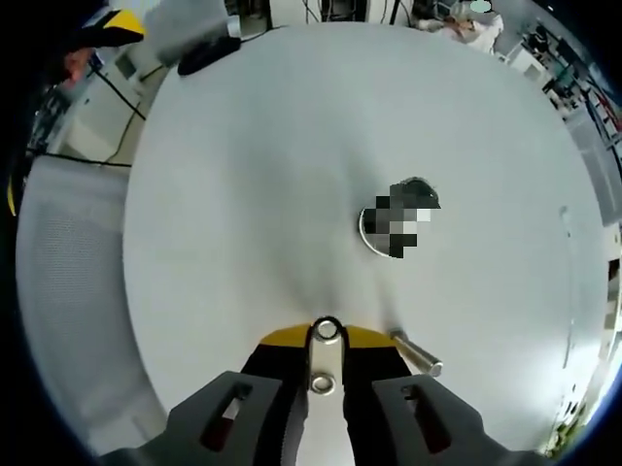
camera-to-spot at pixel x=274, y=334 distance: 0.091 metres
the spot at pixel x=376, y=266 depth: 0.138 metres
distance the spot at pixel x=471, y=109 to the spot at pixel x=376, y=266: 0.247 metres
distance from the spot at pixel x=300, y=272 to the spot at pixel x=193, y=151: 0.155 metres
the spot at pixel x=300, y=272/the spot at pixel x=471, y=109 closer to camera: The spot at pixel x=300, y=272
